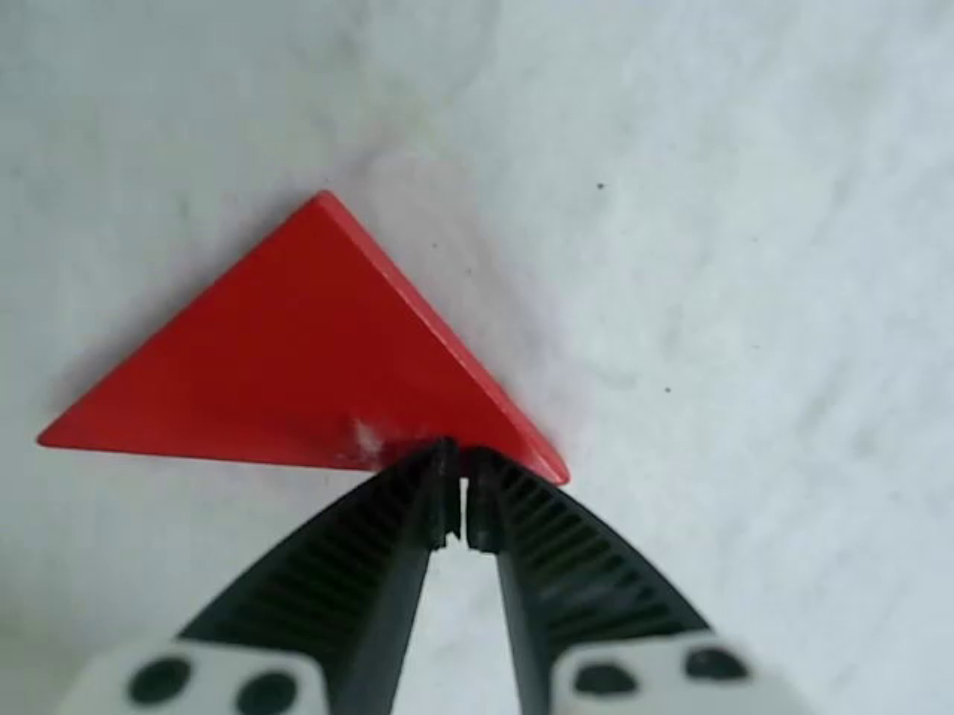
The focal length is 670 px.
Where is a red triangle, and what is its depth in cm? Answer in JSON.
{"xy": [298, 359], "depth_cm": 11.3}
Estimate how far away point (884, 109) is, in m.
0.11
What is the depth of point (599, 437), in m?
0.13
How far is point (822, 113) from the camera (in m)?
0.11
